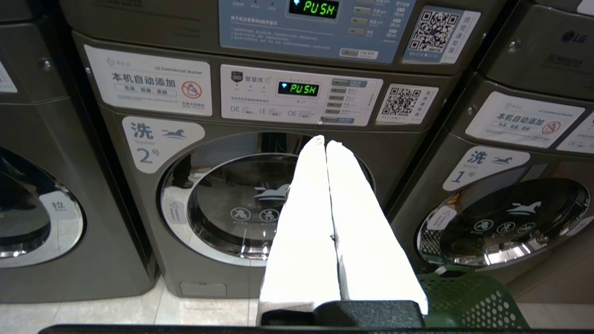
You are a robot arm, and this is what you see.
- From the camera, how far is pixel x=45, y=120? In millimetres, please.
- 556 mm
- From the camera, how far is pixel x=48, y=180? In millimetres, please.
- 662 mm
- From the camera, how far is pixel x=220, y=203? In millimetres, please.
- 779 mm
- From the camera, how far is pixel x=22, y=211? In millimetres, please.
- 738 mm
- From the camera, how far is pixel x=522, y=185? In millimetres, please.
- 782 mm
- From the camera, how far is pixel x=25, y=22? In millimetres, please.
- 451 mm
